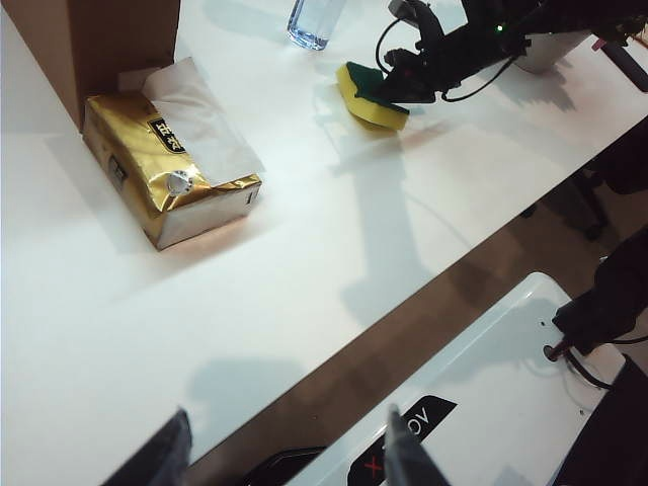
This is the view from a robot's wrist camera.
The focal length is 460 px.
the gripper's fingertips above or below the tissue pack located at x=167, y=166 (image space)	below
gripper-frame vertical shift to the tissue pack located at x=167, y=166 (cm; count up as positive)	-5.1
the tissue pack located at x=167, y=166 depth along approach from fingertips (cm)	30.4
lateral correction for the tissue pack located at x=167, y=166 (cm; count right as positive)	-13.2
